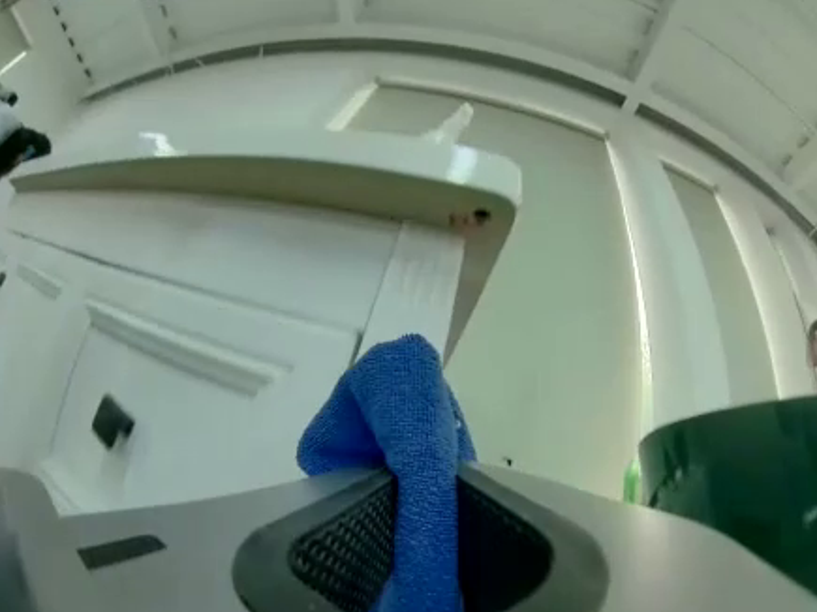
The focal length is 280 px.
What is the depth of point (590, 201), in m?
1.272
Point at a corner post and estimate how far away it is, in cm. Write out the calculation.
Location: (421, 290)
Endpoints: (380, 287), (451, 311)
Span in pixels = √((451 − 380)² + (311 − 287)²) = 75 px
Real span ≈ 5.1 cm
Depth = focal length × real span ÷ span in pixels = 280 × 5.1 ÷ 75 = 19.0 cm
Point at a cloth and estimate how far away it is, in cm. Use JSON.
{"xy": [391, 410], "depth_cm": 9.3}
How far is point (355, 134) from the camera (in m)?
0.193
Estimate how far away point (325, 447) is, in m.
0.105
